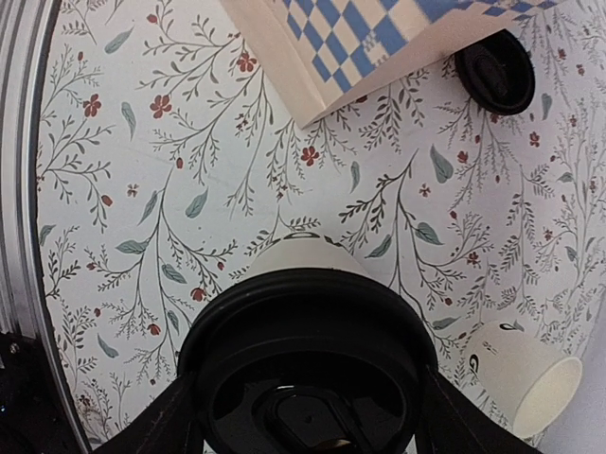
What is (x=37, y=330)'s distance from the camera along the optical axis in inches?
9.32

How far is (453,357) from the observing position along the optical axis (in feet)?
0.984

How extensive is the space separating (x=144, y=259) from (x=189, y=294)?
4.8 centimetres

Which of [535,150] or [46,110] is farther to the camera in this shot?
[535,150]

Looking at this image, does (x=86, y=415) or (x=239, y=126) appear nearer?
(x=239, y=126)

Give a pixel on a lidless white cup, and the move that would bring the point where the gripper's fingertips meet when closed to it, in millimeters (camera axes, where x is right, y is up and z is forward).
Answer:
(525, 378), offset (182, -75, 109)

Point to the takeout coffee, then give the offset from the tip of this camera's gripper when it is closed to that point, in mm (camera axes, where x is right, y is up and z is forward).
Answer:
[308, 378], offset (0, 13, -17)

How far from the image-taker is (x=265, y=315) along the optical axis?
0.263ft

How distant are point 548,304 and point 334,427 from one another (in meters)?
0.375

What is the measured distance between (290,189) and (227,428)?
0.619 ft

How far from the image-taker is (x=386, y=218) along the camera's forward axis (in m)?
0.260

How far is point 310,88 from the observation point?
0.166m

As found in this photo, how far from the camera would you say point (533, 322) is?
1.021ft

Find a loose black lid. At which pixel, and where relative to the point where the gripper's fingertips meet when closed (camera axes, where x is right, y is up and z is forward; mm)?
[495,71], offset (178, 196, 149)

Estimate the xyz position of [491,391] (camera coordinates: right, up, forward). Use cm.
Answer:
(17.5, -15.5, 23.9)

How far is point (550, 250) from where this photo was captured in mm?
295

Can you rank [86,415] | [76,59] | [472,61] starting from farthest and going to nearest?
[86,415] → [472,61] → [76,59]

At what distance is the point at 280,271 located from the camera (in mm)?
87

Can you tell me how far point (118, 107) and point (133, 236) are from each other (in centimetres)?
10.5

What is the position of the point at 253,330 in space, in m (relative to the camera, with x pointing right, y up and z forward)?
(-0.013, -0.026, 0.077)
